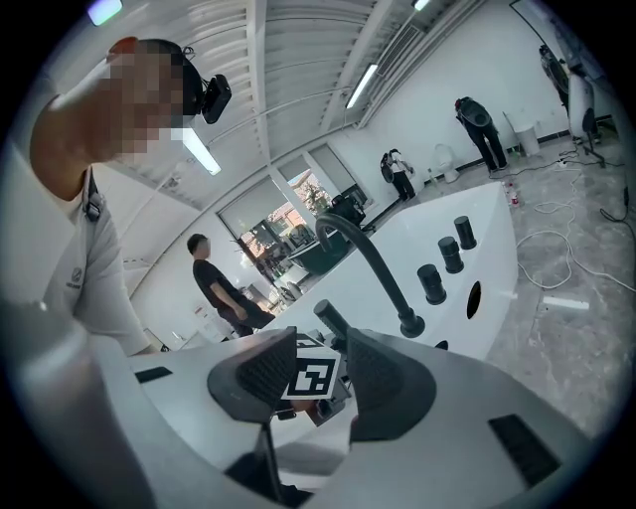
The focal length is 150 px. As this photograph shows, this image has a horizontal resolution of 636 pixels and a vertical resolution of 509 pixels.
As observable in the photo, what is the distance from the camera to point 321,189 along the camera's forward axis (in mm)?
3754

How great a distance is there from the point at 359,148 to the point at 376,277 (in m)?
4.421

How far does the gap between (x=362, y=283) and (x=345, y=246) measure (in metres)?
2.299

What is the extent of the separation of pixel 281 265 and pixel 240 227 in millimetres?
1391

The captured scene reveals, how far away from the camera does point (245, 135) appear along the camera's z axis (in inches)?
82.33

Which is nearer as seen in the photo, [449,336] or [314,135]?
[449,336]

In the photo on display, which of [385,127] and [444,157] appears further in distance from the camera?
[385,127]

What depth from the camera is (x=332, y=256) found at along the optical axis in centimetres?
312.1

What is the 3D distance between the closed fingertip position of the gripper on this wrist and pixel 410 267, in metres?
1.115

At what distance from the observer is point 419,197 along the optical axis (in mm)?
3105

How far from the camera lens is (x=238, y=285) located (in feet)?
10.585

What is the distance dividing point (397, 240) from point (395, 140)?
4207 millimetres

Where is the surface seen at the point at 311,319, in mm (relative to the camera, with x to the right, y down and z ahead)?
(-53, 388, 893)

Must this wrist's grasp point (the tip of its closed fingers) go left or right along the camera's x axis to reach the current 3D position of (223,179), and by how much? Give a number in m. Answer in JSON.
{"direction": "left", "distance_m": 2.105}

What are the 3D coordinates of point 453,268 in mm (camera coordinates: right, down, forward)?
(335, 29, 303)

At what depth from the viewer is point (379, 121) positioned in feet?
10.651

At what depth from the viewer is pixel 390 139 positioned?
3430mm

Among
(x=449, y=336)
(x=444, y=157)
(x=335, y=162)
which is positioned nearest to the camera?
(x=449, y=336)

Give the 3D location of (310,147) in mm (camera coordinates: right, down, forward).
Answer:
(-255, -2951, 3513)

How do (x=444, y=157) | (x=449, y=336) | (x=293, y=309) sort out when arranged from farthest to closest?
(x=444, y=157) → (x=293, y=309) → (x=449, y=336)

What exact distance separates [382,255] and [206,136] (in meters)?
2.765

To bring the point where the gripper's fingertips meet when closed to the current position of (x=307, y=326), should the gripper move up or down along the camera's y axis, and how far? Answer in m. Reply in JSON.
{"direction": "down", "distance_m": 0.377}

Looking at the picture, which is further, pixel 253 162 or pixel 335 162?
pixel 335 162

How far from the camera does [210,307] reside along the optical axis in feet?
9.800

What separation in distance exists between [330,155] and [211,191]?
326.1 cm

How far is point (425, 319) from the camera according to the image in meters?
0.275

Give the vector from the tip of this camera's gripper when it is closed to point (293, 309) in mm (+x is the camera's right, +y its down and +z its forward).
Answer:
(-157, 274, 793)
